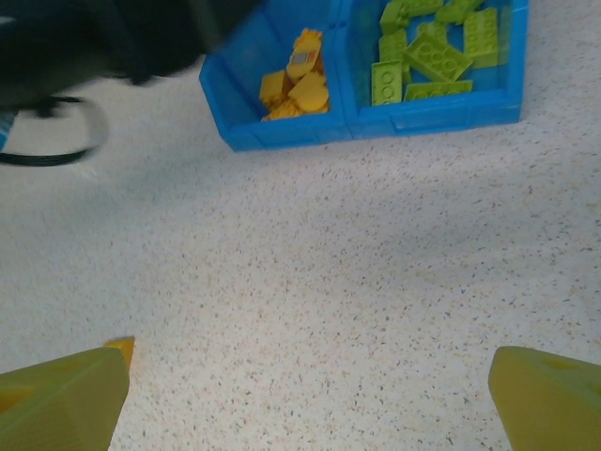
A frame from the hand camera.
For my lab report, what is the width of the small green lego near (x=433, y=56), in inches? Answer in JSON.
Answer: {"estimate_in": 1.5}
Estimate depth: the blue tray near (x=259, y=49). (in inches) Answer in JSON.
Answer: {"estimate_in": 18.8}
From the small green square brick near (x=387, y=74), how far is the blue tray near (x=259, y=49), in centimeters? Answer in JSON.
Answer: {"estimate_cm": 18.2}
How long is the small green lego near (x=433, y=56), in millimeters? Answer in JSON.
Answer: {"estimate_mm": 65}
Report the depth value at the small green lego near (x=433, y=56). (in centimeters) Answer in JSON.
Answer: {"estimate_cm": 38.5}
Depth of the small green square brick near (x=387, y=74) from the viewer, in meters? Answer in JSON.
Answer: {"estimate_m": 0.395}
